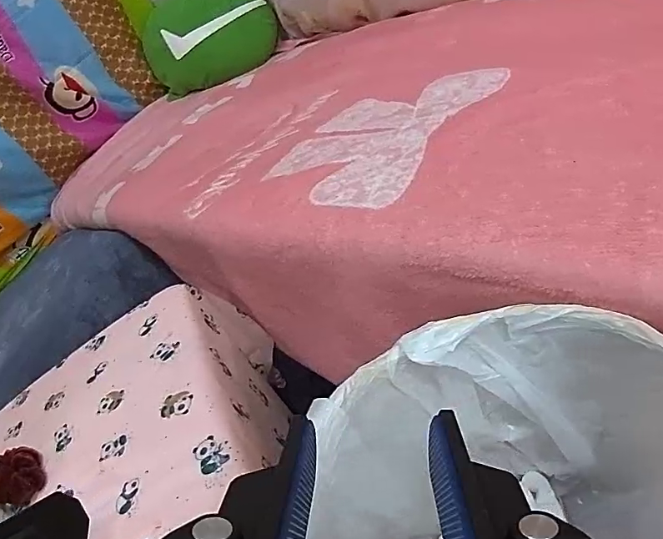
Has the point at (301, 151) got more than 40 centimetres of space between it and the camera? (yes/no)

yes

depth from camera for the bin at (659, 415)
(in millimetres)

261 millimetres

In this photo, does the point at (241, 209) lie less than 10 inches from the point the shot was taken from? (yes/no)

no

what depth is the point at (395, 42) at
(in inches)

31.7 inches

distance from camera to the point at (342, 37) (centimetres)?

101.0 centimetres

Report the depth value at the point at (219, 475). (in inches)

13.1 inches

